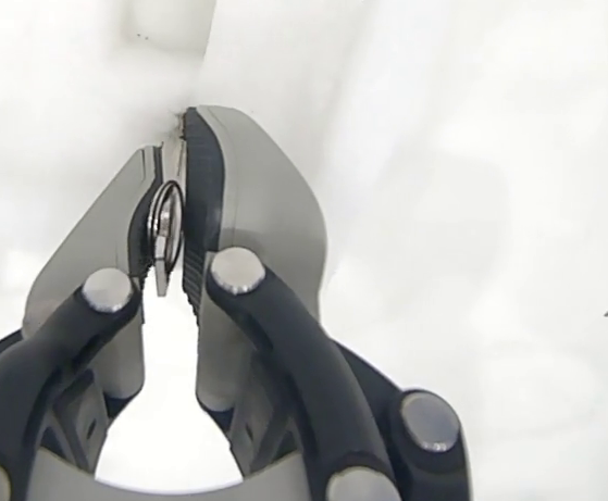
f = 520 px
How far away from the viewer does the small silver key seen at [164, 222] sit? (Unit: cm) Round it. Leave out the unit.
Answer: 11
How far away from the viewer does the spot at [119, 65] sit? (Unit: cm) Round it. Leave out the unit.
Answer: 14
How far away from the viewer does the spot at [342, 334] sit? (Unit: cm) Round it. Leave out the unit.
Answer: 22
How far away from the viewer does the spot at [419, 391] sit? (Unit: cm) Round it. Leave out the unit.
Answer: 8
